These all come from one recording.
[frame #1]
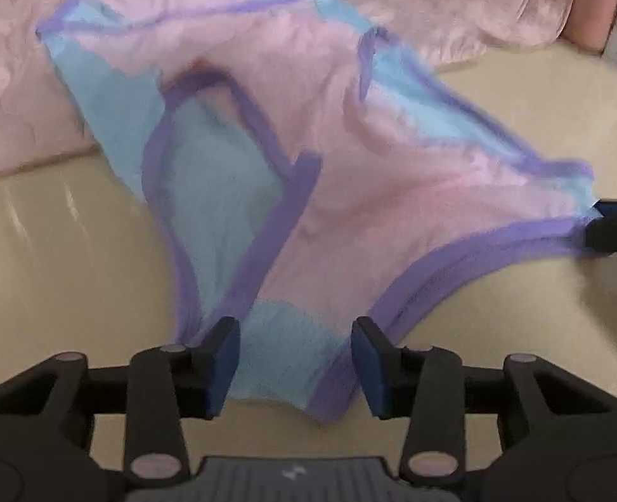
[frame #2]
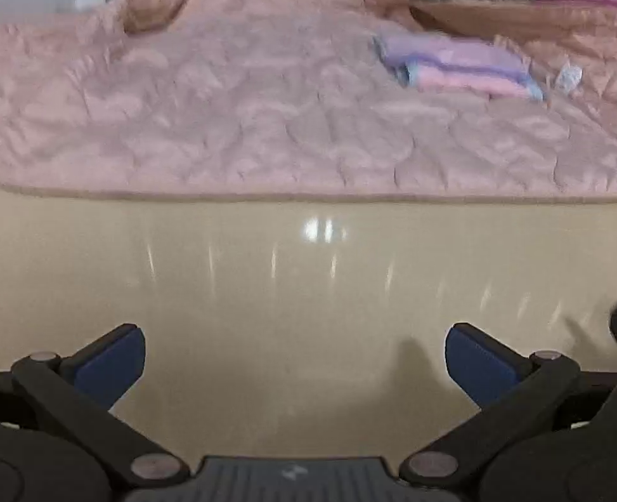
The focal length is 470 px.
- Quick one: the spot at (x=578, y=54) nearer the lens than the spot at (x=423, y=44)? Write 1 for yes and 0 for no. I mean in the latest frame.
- 0
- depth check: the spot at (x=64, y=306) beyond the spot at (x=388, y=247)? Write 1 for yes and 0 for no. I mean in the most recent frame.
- 0
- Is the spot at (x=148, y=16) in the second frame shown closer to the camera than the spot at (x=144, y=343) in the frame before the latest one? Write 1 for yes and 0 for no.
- 0
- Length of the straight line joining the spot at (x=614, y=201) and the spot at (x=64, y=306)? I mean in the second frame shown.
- 347 millimeters
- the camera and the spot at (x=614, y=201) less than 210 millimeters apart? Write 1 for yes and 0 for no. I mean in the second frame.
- 0
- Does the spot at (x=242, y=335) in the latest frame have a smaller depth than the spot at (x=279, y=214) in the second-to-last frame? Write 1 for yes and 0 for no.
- 1
